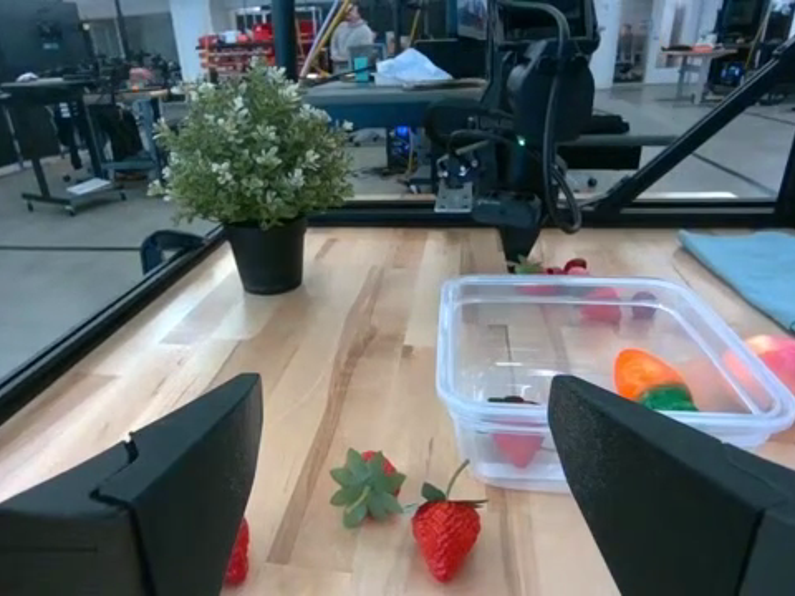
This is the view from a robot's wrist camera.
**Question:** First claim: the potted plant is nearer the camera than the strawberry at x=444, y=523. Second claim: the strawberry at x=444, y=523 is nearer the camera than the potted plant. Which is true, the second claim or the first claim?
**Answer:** the second claim

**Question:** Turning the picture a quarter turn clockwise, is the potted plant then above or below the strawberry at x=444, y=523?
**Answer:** above

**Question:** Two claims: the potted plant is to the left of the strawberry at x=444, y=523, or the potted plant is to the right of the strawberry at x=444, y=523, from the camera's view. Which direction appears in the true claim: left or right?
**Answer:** left

